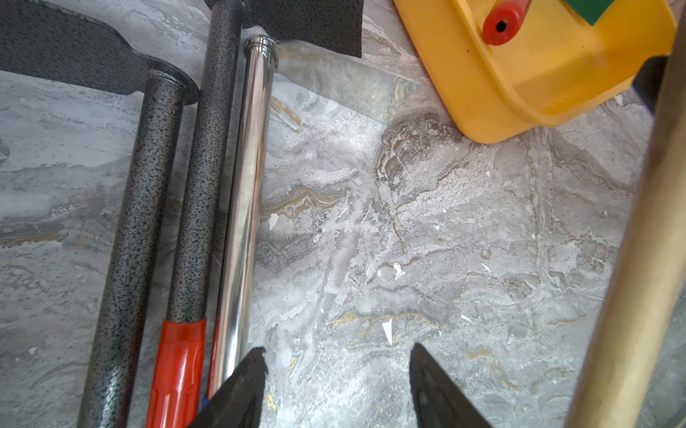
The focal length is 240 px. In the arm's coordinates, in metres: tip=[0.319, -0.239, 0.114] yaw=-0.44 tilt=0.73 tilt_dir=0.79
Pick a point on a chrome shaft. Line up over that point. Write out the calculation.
Chrome shaft: pixel (232, 320)
Spot straight below the gripper: (301, 315)
Error right in the picture ~ -0.048 m
Error up in the picture ~ 0.003 m
Picture right, in the arm's axes = (cos(yaw), sin(yaw)) = (cos(-0.44), sin(-0.44)) = (0.905, -0.426)
Picture up, in the arm's axes = (-sin(yaw), cos(yaw)) = (0.426, 0.905)
Move = error right * picture right + error up * picture up = -0.048 * (0.905, -0.426) + 0.003 * (0.426, 0.905) = (-0.042, 0.023) m
Target = tip + move = (0.319, -0.239) + (-0.042, 0.023) = (0.277, -0.216) m
Distance to move = sqrt((-0.042)**2 + 0.023**2) = 0.048 m
Lined up before moving (within 0.02 m)? 0.048 >= 0.02, so no
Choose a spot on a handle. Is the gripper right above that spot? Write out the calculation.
Handle: pixel (172, 407)
Spot straight below the gripper: (301, 315)
Error right in the picture ~ -0.075 m
Error up in the picture ~ -0.040 m
Picture right, in the arm's axes = (cos(yaw), sin(yaw)) = (cos(-0.44), sin(-0.44)) = (0.905, -0.426)
Picture up, in the arm's axes = (-sin(yaw), cos(yaw)) = (0.426, 0.905)
Move = error right * picture right + error up * picture up = -0.075 * (0.905, -0.426) + (-0.040) * (0.426, 0.905) = (-0.085, -0.004) m
Target = tip + move = (0.319, -0.239) + (-0.085, -0.004) = (0.234, -0.243) m
Distance to move = sqrt((-0.085)**2 + (-0.004)**2) = 0.085 m
Lined up (within 0.02 m)? 0.085 >= 0.02, so no
